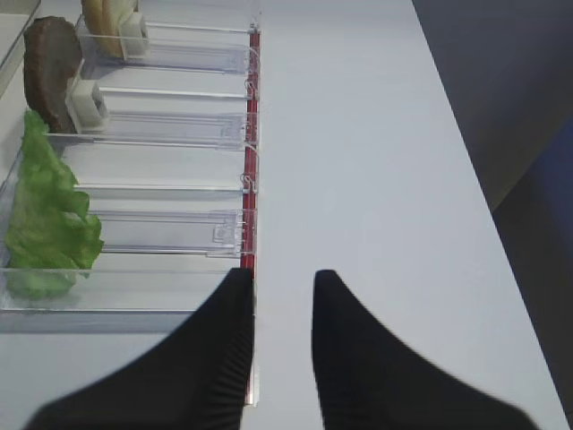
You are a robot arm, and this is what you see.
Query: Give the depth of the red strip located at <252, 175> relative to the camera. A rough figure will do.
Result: 15 inches.
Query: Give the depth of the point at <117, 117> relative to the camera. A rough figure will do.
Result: 16 inches.
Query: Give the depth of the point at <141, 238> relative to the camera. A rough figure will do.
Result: 13 inches.
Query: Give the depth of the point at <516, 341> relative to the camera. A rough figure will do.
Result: 12 inches.
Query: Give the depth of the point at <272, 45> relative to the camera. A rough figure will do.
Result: 19 inches.
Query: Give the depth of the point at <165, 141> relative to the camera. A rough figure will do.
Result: 15 inches.
